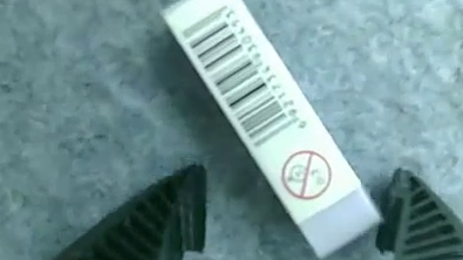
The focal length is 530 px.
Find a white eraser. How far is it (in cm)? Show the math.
Pixel: (265, 111)
Opposite edges: (240, 137), (303, 96)
Size in pixels = √((303 − 240)² + (137 − 96)²) = 75 px
Real size ≈ 1.5 cm
Depth = focal length × real size ÷ size in pixels = 530 × 1.5 ÷ 75 = 10.6 cm
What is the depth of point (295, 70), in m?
0.12
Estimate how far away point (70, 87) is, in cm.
12.1
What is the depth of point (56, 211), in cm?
12.0
